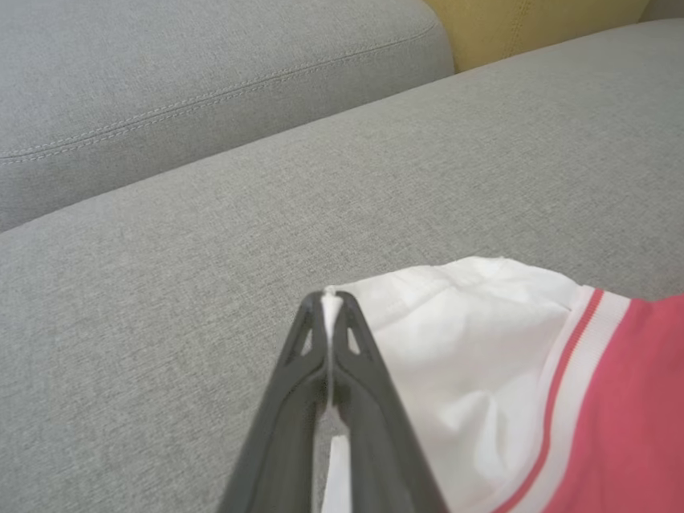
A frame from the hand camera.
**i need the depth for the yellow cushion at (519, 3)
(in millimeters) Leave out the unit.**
472

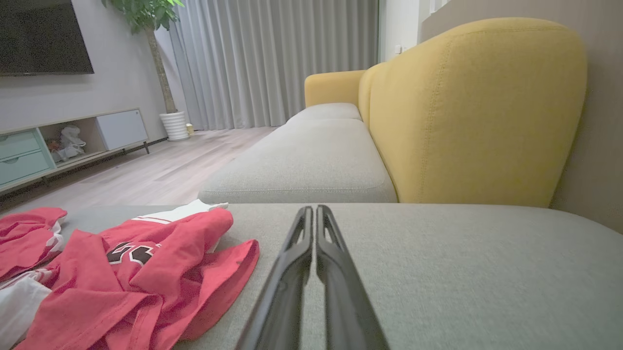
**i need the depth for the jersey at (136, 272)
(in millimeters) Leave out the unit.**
239

